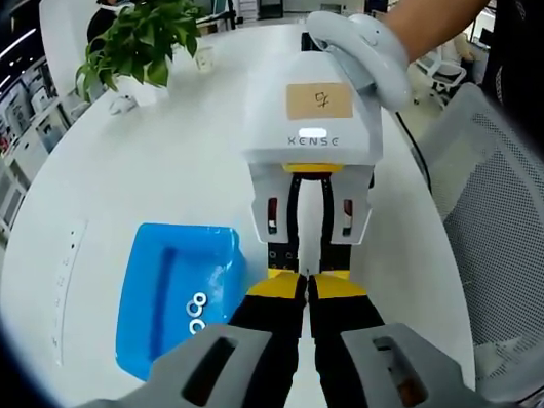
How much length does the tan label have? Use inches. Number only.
1.0

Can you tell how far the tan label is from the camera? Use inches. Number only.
3.2

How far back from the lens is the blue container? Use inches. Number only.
8.2

